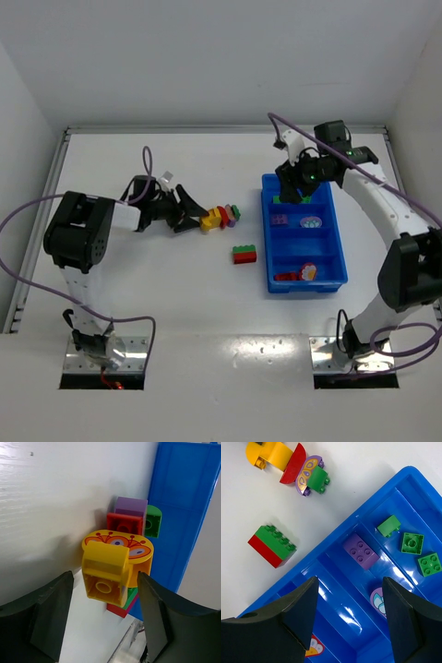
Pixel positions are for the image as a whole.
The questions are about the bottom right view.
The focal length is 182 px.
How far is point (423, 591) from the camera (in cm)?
31.1
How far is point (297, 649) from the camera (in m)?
0.091
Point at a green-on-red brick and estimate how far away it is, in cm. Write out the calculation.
Location: (272, 545)
Endpoints: (262, 556), (282, 534)
Apparent size = sqrt((282 - 262)**2 + (556 - 534)**2) = 30 px
Actual size ~ 5.0 cm
Depth = focal length * actual size / apparent size = 182 * 5.0 / 30 = 30.3 cm
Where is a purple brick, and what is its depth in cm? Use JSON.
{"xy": [361, 551], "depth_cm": 29.0}
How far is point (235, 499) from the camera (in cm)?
31.8
